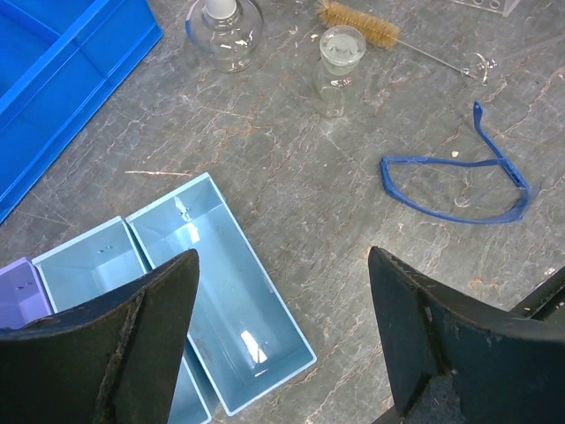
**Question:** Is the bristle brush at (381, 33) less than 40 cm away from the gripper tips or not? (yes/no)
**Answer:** Yes

